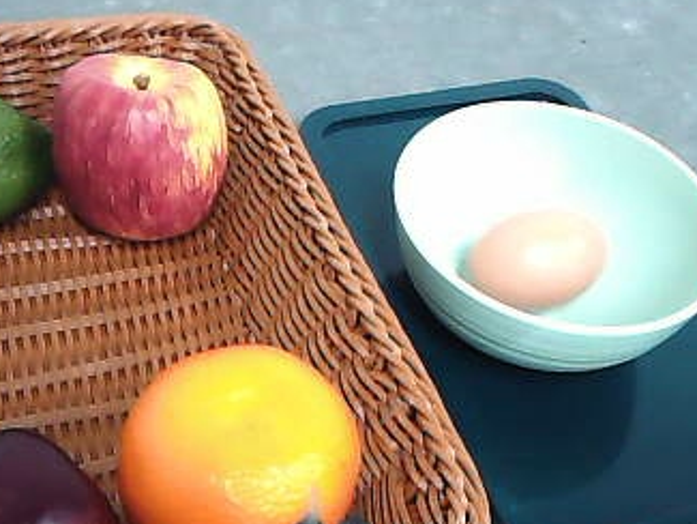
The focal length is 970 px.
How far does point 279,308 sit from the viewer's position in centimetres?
38.1

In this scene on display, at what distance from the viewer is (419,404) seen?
31.5cm

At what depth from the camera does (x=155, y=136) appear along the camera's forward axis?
14.72 inches

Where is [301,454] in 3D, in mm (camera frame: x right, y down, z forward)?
(-14, 57, 288)

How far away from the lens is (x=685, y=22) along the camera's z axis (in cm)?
63.7

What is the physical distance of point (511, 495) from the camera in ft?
1.201

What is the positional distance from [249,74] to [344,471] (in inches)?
8.00

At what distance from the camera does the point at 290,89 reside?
1.750 ft

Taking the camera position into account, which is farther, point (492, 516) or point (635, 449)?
point (635, 449)

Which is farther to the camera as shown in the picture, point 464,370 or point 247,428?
point 464,370

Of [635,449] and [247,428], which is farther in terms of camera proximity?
[635,449]

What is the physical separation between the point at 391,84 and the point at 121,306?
22.4cm

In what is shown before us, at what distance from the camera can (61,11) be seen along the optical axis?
0.553 metres

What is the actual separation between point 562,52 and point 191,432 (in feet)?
1.290

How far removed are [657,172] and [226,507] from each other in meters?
0.260

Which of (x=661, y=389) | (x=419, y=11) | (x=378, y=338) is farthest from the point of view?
(x=419, y=11)

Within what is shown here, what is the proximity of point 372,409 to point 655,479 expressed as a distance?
0.421ft

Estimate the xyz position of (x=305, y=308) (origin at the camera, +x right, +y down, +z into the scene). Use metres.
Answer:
(-0.016, 0.017, 0.367)

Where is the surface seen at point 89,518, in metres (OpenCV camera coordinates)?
(-0.074, 0.073, 0.273)

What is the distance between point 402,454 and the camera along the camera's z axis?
0.315 m

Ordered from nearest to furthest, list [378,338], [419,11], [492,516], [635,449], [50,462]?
[50,462]
[378,338]
[492,516]
[635,449]
[419,11]

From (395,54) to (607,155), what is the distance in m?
0.165

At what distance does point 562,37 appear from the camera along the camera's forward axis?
1.987ft
